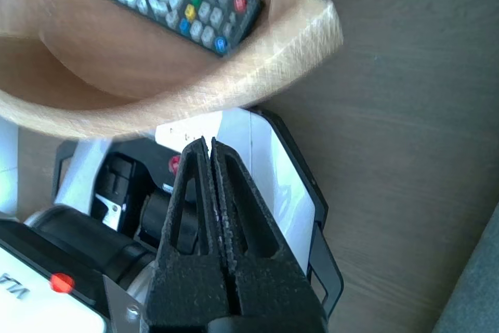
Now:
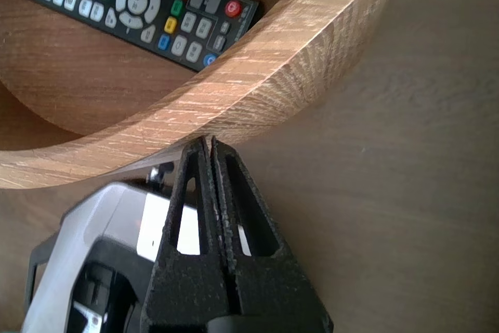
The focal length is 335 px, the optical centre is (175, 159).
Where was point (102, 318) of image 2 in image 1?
[121, 207]
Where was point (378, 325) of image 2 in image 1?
[369, 224]
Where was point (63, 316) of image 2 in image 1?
[87, 203]
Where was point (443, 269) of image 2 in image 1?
[435, 172]
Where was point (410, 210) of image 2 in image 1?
[412, 117]
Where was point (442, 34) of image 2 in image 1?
out of view
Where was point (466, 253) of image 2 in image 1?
[459, 156]
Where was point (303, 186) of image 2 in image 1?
[313, 95]
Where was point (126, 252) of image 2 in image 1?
[145, 142]
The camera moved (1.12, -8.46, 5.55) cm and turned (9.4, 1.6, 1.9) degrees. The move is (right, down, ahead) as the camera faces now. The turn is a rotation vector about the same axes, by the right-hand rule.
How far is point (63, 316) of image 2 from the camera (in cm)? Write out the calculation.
Same point in image 1: (87, 203)
Lens distortion: small
Without the rotation = (87, 203) rotated by (-9.4, -1.6, -1.9) degrees = (76, 264)
Parallax in y = 264 - 316 = -52 px
Pixels from centre = 264 - 159 = 105 px
Depth = (focal length × move down - pixels from centre × move ahead) / parallax = (335 × (-8.46) - 105 × 5.55) / (-52) = (-2834.1 - 582.75) / (-52) = -3416.85 / (-52) = 65.7 cm
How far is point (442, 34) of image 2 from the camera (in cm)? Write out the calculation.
Same point in image 1: out of view, so can't triangulate
Depth by eye ≈ 57.2 cm
